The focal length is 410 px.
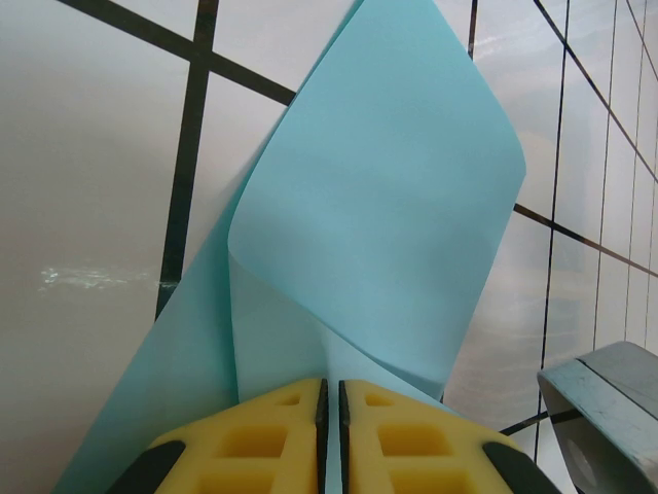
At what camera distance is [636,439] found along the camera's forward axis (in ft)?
0.238

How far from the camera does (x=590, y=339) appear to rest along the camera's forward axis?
0.896ft

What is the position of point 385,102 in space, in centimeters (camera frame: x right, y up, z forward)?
(1.7, 4.2, 11.6)

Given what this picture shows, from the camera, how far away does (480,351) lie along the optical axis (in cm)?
16.1

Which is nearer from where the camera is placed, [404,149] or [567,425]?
[567,425]

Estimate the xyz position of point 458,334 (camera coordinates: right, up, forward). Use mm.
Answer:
(48, -31, 148)

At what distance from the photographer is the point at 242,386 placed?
84 millimetres

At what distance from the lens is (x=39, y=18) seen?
60 mm

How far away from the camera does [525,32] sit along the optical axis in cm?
18.4

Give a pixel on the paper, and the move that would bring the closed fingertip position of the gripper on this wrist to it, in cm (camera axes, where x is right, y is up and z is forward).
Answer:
(391, 206), offset (1.7, 4.7, 2.5)

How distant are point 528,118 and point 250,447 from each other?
0.609ft

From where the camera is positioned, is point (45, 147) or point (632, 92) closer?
point (45, 147)

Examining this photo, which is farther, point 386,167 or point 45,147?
point 386,167

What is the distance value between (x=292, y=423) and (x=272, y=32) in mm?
80

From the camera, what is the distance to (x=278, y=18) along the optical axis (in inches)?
3.53

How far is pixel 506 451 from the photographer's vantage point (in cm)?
6.2

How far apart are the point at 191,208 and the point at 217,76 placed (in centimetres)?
2.7
